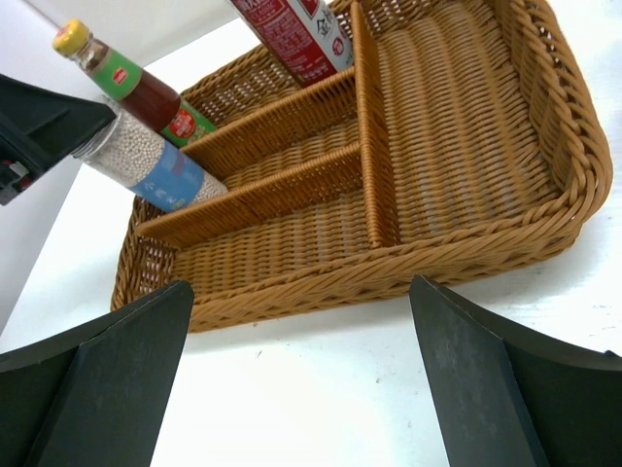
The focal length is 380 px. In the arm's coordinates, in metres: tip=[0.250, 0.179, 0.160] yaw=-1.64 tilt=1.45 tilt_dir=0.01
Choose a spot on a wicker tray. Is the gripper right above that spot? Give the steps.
Wicker tray: pixel (450, 160)
Going straight down, the gripper lands at: (419, 359)
Offset right in the image ≈ 0.052 m
Offset up in the image ≈ 0.139 m
Image right, in the arm's axes = (cos(yaw), sin(yaw)) = (cos(-1.64), sin(-1.64)) = (-0.069, -0.998)
Image up, in the arm's axes = (-sin(yaw), cos(yaw)) = (0.998, -0.069)
Move = offset right * image right + offset up * image up = 0.052 * (-0.069, -0.998) + 0.139 * (0.998, -0.069) = (0.135, -0.061) m
Goal = tip + move = (0.250, 0.179) + (0.135, -0.061) = (0.385, 0.118) m
Distance to move = sqrt(0.135^2 + (-0.061)^2) = 0.148 m
Lined up (within 0.02 m)? 0.148 >= 0.02, so no
